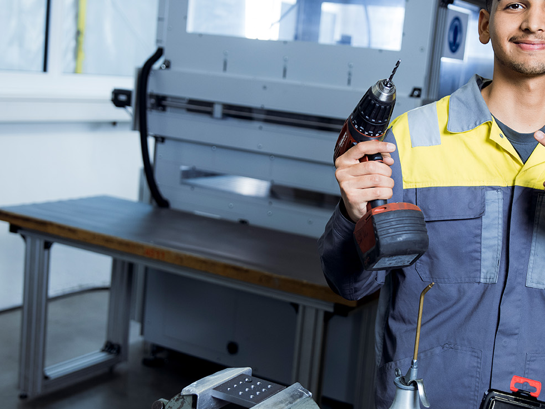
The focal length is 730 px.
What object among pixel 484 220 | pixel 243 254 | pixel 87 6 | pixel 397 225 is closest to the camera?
pixel 397 225

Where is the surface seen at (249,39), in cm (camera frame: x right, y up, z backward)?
(-7, 54, -237)

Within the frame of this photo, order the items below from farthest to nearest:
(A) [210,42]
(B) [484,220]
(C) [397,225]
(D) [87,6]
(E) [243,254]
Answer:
(D) [87,6]
(A) [210,42]
(E) [243,254]
(B) [484,220]
(C) [397,225]

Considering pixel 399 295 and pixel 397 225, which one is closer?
pixel 397 225

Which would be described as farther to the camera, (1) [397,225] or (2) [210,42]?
(2) [210,42]

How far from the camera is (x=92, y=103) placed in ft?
11.9

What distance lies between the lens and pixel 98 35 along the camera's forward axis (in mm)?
3842

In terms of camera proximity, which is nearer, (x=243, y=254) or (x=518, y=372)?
(x=518, y=372)

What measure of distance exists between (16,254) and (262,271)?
1976mm

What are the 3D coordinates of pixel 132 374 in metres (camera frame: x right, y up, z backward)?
(-0.55, -0.67, -2.91)

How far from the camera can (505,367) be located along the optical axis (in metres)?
1.13

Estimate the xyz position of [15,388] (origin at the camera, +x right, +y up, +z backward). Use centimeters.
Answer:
(-94, -67, -272)

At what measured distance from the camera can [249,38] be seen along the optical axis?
2.38 m

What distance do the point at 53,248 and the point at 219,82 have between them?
1.76m

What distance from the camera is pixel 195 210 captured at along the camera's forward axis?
260 centimetres

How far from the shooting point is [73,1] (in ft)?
12.0

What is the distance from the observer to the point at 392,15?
7.10 feet

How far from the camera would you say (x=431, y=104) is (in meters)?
1.24

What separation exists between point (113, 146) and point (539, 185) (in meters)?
3.04

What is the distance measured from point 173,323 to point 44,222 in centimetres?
71

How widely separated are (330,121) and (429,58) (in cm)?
36

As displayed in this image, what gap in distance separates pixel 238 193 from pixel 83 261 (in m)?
1.66

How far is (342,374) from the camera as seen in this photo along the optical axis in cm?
243
